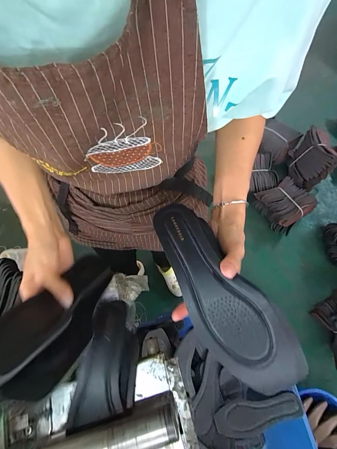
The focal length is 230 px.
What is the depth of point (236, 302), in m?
0.254
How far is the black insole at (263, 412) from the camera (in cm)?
60.5
